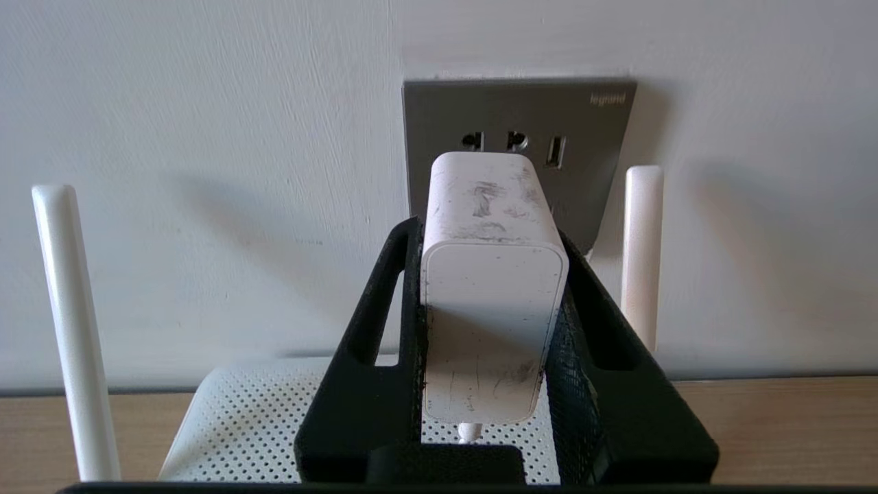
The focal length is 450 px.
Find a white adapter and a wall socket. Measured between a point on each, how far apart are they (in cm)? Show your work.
White adapter: pixel (495, 261), depth ≈ 9.2 cm
Wall socket: pixel (553, 121), depth ≈ 17.8 cm
Offset across the image ≈ 6.4 cm
Depth offset = 17.8 - 9.2 = 8.6 cm
Distance = √(offset across the image² + depth offset²) = √(6.4² + 8.6²) = 10.7 cm
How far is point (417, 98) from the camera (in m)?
0.172
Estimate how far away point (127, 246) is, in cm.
22.4
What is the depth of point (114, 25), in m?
0.164
